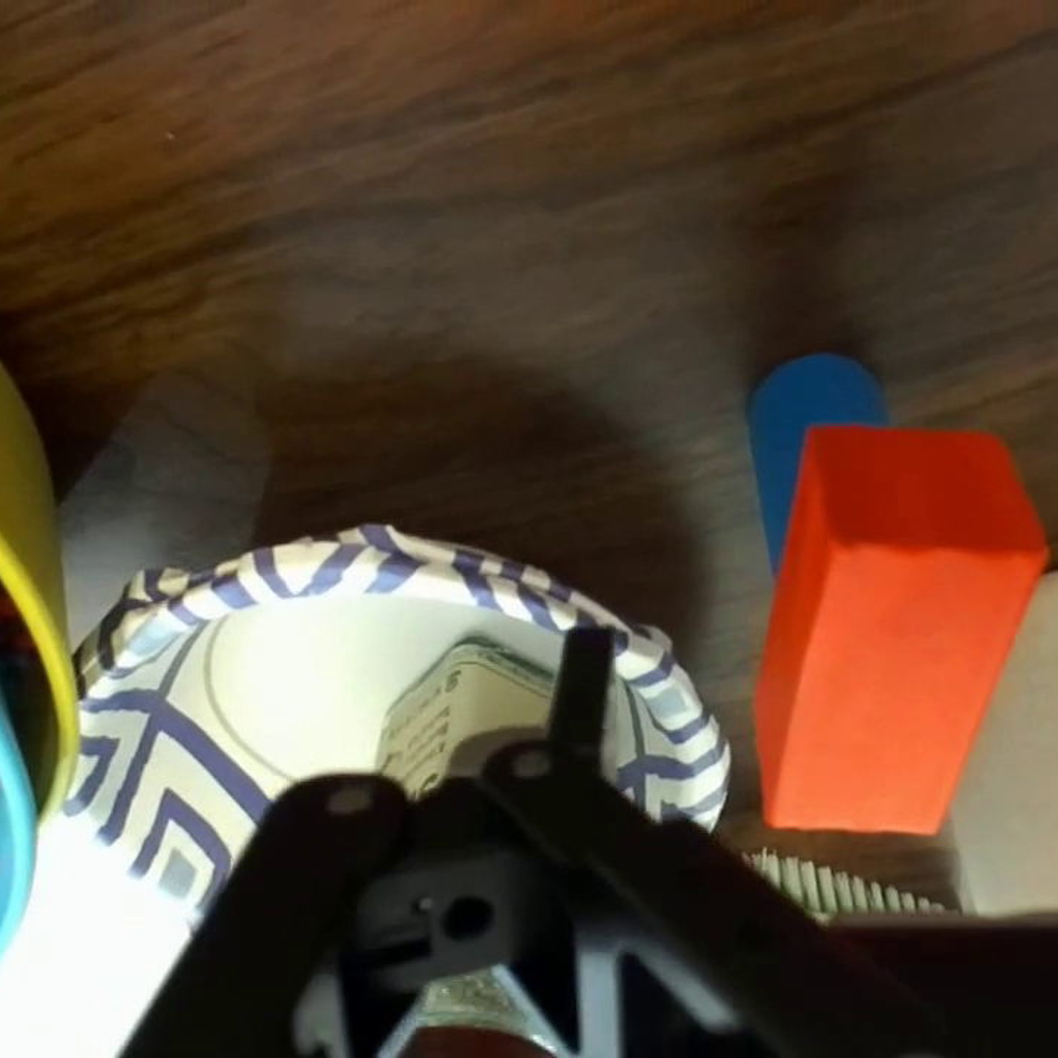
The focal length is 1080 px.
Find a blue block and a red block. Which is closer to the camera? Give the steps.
Blue block: pixel (816, 391), depth: about 21.0 cm
Red block: pixel (914, 560), depth: about 13.5 cm
Depths: 13.5 < 21.0
Answer: red block
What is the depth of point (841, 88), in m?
0.19
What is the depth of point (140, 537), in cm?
24.6
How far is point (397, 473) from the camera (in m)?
0.24
